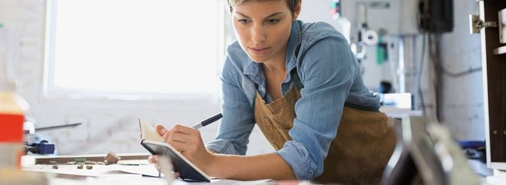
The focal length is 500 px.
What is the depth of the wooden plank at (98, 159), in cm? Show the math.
Edge pixels: (34, 160), (147, 157)
True size ~ 30.3 cm
Apparent size = sqrt((147 - 34)**2 + (160 - 157)**2) = 113 px
Depth = focal length * true size / apparent size = 500 * 30.3 / 113 = 134.1 cm
